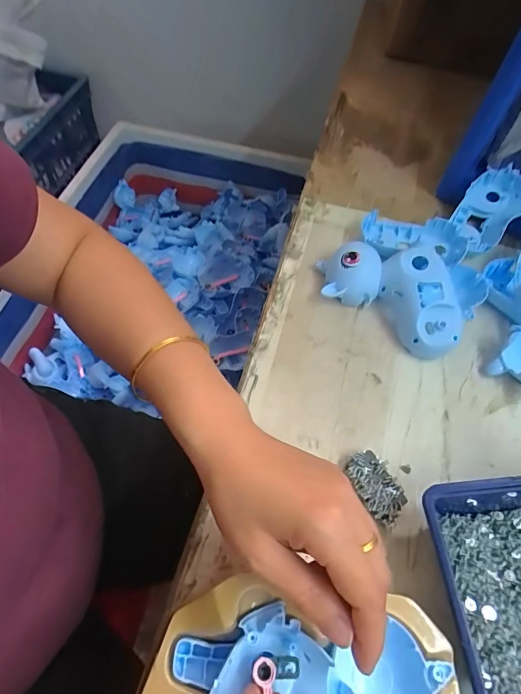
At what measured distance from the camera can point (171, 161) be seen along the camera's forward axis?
3.712 ft

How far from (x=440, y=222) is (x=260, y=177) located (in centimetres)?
72.5

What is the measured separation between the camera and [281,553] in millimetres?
209

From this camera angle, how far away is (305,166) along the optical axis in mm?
1041

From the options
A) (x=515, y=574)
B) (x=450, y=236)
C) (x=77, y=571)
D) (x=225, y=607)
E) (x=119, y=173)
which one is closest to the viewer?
(x=225, y=607)

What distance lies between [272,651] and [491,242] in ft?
1.53

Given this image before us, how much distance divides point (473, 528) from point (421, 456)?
2.66 inches

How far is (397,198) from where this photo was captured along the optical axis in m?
0.55

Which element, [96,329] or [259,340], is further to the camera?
[259,340]

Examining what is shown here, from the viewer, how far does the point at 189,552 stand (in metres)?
0.31

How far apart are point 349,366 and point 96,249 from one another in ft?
0.81

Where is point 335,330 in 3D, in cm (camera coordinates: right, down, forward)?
(7.7, -1.7, 41.4)

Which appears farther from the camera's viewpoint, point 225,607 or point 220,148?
point 220,148

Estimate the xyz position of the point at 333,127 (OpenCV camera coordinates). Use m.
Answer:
(0.109, -0.331, 0.608)

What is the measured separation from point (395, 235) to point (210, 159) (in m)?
0.76

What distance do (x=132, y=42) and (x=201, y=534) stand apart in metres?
1.31

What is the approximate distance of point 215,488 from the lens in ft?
0.73

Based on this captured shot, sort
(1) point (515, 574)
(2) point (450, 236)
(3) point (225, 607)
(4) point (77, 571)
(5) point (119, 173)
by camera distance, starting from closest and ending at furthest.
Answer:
(3) point (225, 607)
(1) point (515, 574)
(4) point (77, 571)
(2) point (450, 236)
(5) point (119, 173)

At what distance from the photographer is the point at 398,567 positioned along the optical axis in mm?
309

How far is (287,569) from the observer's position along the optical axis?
0.21 m

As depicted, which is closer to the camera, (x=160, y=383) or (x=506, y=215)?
(x=160, y=383)

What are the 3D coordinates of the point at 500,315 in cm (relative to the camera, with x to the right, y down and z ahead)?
(26.5, -3.5, 44.6)

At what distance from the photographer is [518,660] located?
0.27 meters
